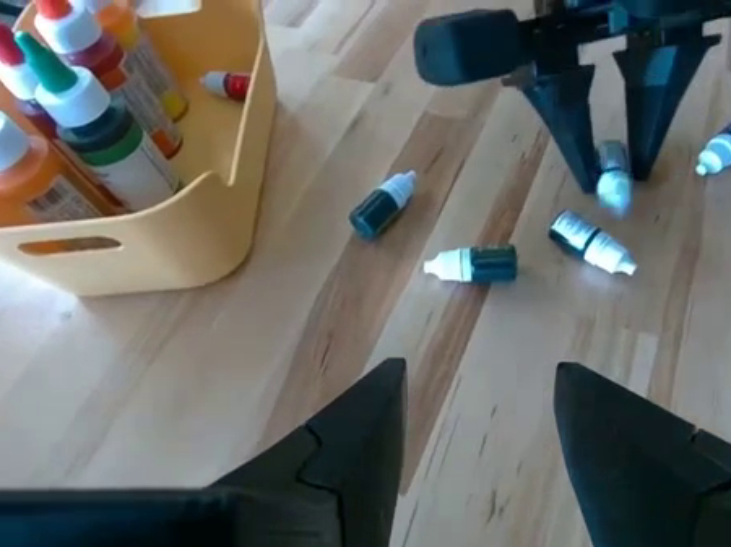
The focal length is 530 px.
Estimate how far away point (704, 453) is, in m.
0.07
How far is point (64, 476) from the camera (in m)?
0.26
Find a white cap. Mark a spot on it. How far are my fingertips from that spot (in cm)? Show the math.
Where the fingertips would meet: at (491, 390), depth ≈ 11.0 cm
White cap: at (75, 106), depth ≈ 24.8 cm
Ahead = object depth − fingertip depth = 24.8 − 11.0 = 13.8 cm
Right of the fingertips ≈ -18.5 cm
Down from the fingertips ≈ -11.1 cm
Distance = √(ahead² + right² + down²) = √(13.8² + (-18.5)² + (-11.1)²) = 25.6 cm
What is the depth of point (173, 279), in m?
0.28
